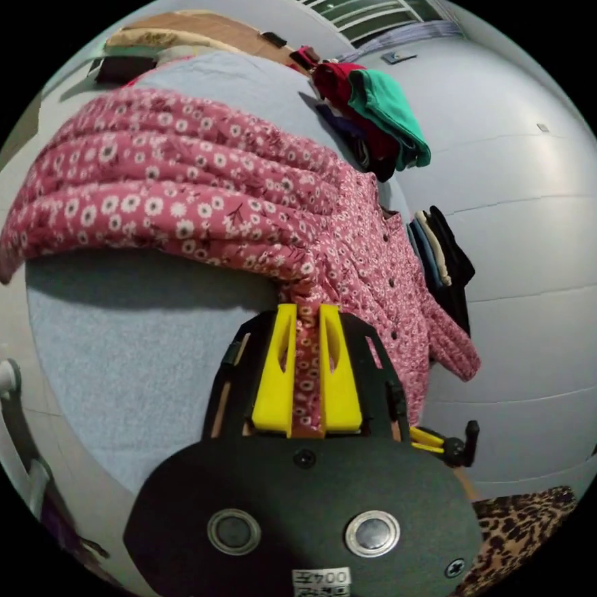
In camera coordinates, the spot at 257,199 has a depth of 0.15 metres.
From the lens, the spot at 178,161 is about 0.11 metres away.
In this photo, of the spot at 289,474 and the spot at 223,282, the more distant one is the spot at 223,282.
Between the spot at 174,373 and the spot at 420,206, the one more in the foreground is the spot at 174,373.
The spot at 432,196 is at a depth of 1.16 metres.
